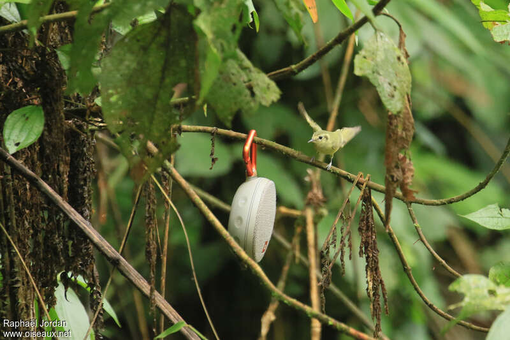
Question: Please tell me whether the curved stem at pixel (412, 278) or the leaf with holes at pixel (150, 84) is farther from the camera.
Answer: The curved stem

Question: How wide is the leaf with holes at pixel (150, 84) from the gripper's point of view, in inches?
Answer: ~3.4 inches

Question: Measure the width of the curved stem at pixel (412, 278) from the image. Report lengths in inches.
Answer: ~0.2 inches

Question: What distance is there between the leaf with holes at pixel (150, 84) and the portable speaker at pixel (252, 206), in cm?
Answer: ~20.0 centimetres

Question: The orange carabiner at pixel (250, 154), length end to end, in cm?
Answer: ~5.1 centimetres

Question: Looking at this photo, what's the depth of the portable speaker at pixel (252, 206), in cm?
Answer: ~81.8 centimetres

